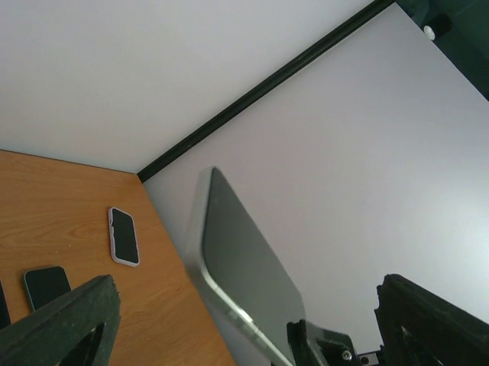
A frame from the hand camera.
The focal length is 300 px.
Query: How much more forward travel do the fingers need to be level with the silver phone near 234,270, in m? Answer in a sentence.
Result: Only counting the approach direction, the silver phone near 234,270 is forward of the fingertip plane by 0.033 metres.
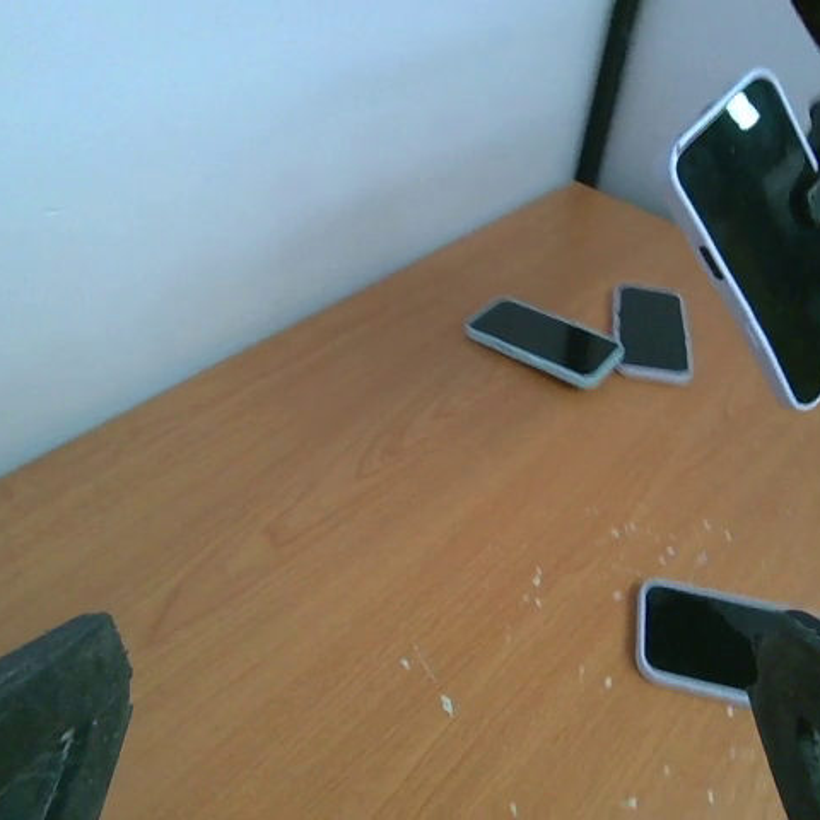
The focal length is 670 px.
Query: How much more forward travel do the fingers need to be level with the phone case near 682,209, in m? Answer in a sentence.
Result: Only counting the approach direction, the phone case near 682,209 is forward of the fingertip plane by 0.223 metres.
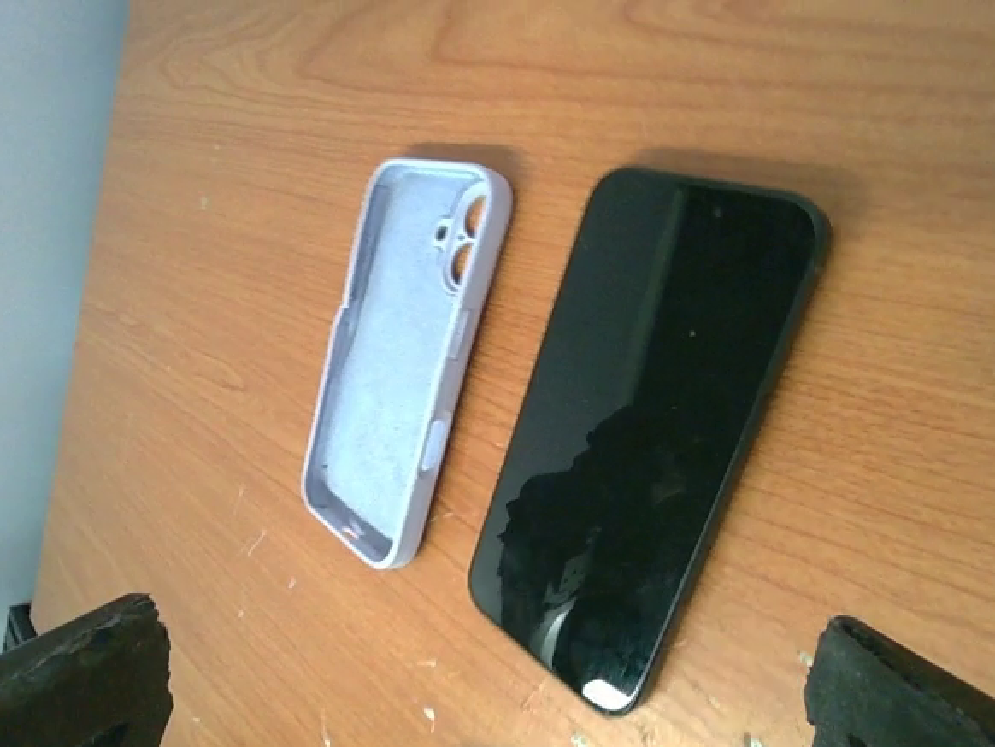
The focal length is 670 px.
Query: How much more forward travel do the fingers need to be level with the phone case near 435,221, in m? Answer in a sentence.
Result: Only counting the approach direction, the phone case near 435,221 is forward of the fingertip plane by 0.189 metres.
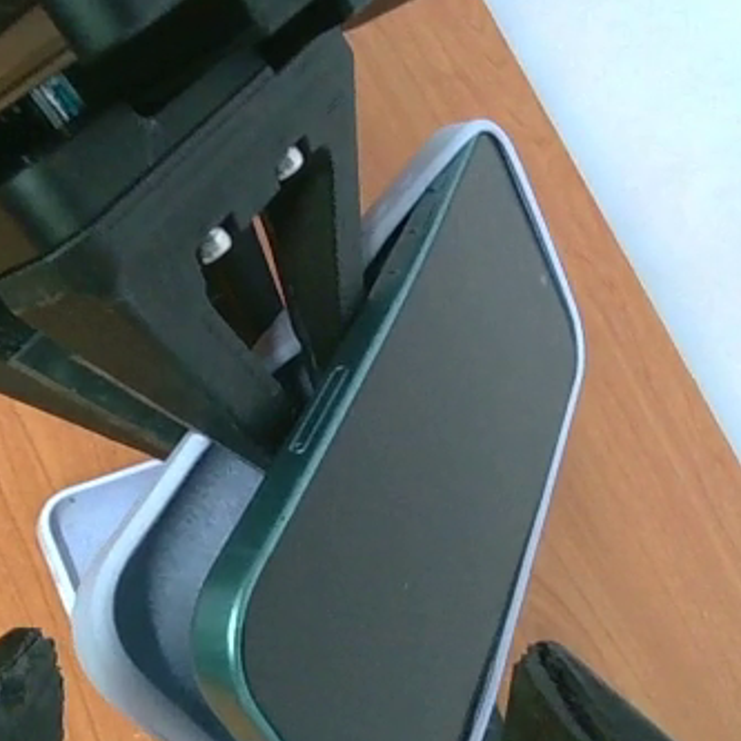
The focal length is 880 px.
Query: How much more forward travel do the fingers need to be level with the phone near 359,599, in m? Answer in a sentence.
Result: Only counting the approach direction, the phone near 359,599 is forward of the fingertip plane by 0.031 metres.
